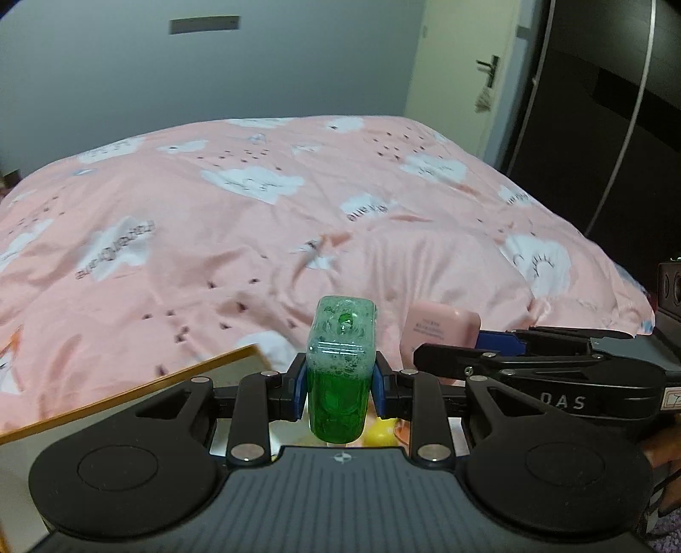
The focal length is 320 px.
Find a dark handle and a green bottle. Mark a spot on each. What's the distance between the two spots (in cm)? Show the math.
Dark handle: pixel (491, 68), depth ≈ 159.7 cm
Green bottle: pixel (339, 366), depth ≈ 12.4 cm
Gap across the image ≈ 178.1 cm
Depth gap = 159.7 − 12.4 = 147.3 cm
Total distance = √(gap across the image² + depth gap²) = √(178.1² + 147.3²) = 231.1 cm
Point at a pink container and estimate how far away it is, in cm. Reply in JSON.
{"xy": [441, 326], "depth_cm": 20.3}
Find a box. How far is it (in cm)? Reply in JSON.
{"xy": [85, 417], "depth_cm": 16.0}
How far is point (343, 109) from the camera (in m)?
2.110
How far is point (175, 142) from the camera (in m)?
0.840
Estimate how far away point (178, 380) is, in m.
0.214
